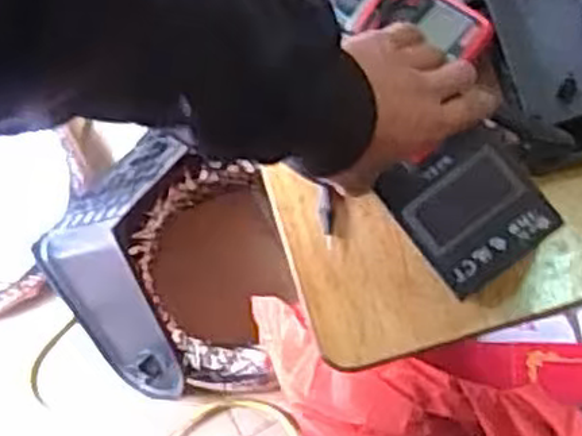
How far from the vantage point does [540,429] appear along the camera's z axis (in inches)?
39.95

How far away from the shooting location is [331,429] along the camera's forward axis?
39.75 inches

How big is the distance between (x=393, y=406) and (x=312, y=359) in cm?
10.6

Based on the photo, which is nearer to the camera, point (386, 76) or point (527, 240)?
point (386, 76)

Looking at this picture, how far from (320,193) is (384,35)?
0.556 ft

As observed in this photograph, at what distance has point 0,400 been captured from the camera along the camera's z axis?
1240 millimetres

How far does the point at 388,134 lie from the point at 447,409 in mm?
519

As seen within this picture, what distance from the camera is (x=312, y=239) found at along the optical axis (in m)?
0.721

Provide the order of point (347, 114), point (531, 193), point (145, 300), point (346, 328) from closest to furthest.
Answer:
point (347, 114) < point (531, 193) < point (346, 328) < point (145, 300)

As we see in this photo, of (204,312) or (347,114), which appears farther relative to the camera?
(204,312)

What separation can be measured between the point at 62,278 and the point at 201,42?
913 millimetres

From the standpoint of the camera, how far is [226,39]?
36.4 centimetres

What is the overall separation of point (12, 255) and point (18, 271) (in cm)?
2.8

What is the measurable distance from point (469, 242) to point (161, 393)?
0.685m

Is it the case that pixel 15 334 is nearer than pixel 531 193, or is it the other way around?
pixel 531 193

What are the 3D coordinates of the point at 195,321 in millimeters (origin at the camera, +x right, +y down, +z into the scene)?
(-128, 140, 1223)

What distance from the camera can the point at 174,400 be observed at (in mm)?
1224

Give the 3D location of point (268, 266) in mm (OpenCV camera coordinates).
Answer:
(-31, 66, 1233)

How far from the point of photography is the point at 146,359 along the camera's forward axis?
117.8 centimetres

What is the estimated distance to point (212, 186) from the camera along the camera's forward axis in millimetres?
1285

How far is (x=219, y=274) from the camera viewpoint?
4.071ft

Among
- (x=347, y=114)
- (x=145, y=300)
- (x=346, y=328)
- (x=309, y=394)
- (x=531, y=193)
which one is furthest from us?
(x=145, y=300)

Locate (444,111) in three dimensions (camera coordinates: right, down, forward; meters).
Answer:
(0.102, -0.070, 0.594)
